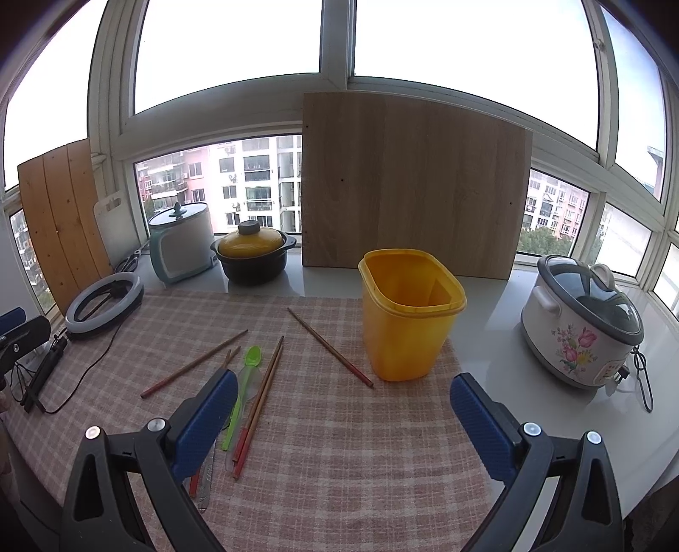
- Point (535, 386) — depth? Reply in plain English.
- Point (535, 386) sits 32.9 cm from the camera.
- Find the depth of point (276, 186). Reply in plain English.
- Point (276, 186) has a depth from the camera of 65.6 cm.
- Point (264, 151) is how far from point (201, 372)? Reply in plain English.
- Going straight from point (201, 372) to point (264, 151) covers 55.9 cm.
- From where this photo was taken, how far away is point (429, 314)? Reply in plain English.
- From the lens, point (429, 314) is about 26.7 cm away.
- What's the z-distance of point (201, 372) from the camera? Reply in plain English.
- Point (201, 372) has a depth from the camera of 35.1 cm.
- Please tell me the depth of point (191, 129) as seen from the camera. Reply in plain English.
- From where the picture was taken, point (191, 129) is about 48.7 cm away.
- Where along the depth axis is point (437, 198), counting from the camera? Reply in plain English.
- Along the camera's viewing axis, point (437, 198) is 53.2 cm out.
